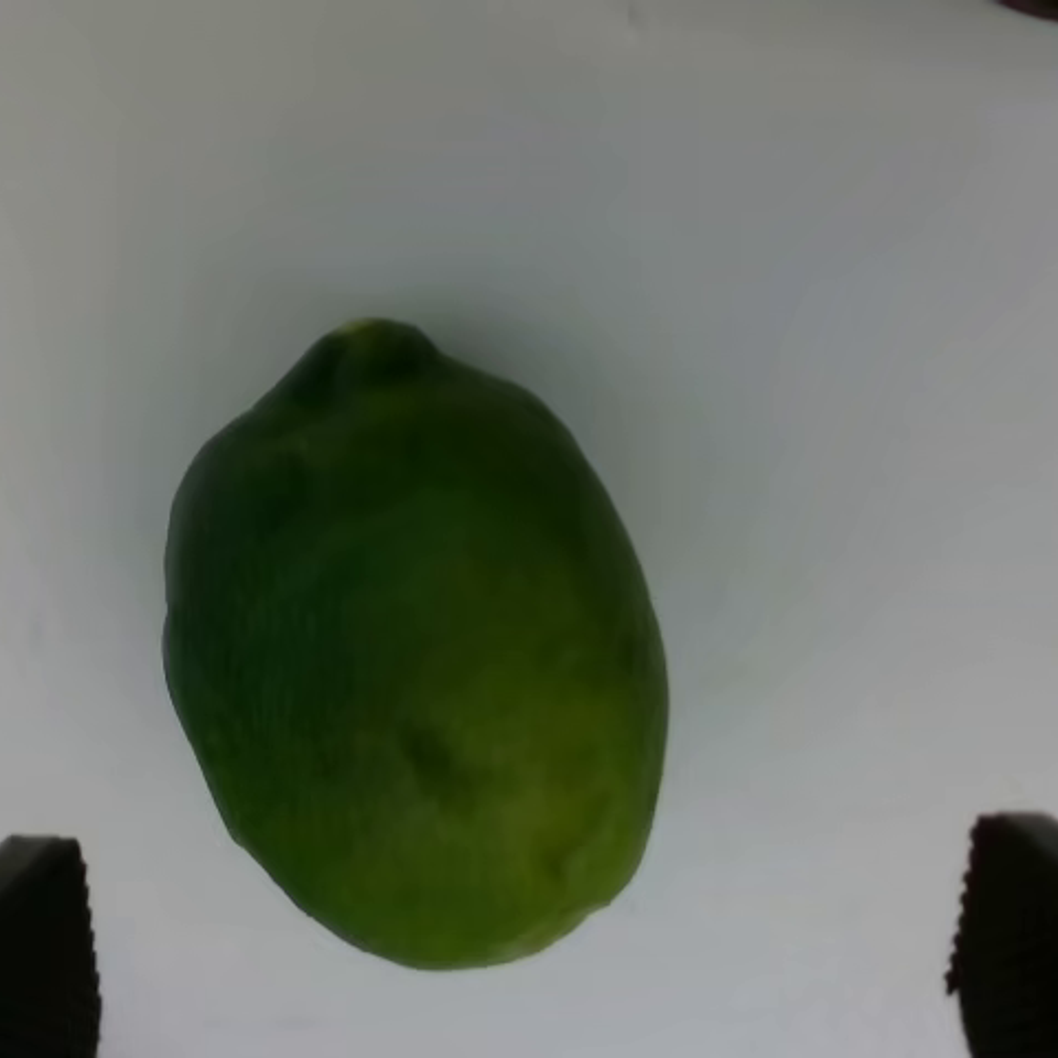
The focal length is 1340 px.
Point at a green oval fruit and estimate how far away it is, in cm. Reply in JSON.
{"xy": [415, 651], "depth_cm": 15.7}
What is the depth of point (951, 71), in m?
0.22
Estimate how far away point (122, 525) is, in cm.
21.0
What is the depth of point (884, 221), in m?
0.22
